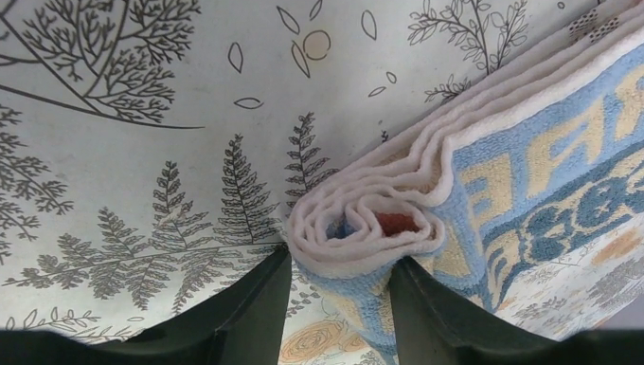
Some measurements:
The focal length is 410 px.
Operator: Which is further into the scene, the table @ (83,208) or the spot at pixel (211,276)?
A) the table @ (83,208)
B) the spot at pixel (211,276)
Robot: B) the spot at pixel (211,276)
Operator: In this picture, how far from the camera is the letter-printed towel @ (547,151)?
A) 0.014 meters
B) 0.138 meters
C) 0.030 meters
D) 0.065 meters
Robot: B) 0.138 meters
Operator: How far would I have to move to get from the table @ (83,208) to the spot at pixel (116,236) in a straight line?
A) 0.013 meters
B) 0.027 meters
C) 0.054 meters
Robot: A) 0.013 meters
Operator: For my depth test, please say which of the spot at pixel (8,264) and the spot at pixel (526,76) is the farther object.
A) the spot at pixel (8,264)
B) the spot at pixel (526,76)
Robot: B) the spot at pixel (526,76)
Operator: how far between the spot at pixel (211,276) and the letter-printed towel @ (547,151)
A) 0.208 meters
B) 0.124 meters
Robot: B) 0.124 meters
Operator: Estimate the true distance between the spot at pixel (297,217) and the spot at pixel (8,264).
A) 0.075 meters
B) 0.037 meters
C) 0.316 meters
D) 0.154 meters
Robot: A) 0.075 meters
